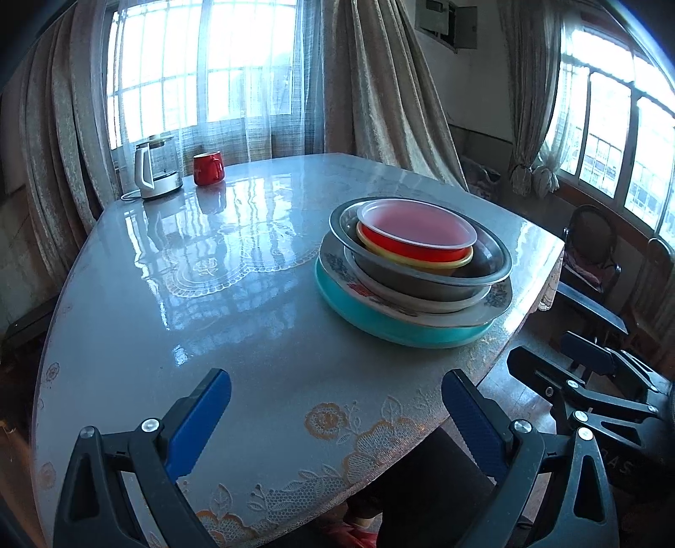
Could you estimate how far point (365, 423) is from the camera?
roughly 15.5 cm
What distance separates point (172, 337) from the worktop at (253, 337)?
roughly 8.0 cm
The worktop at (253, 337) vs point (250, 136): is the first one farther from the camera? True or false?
false
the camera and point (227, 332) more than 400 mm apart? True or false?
false
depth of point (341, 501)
roughly 11.5 cm
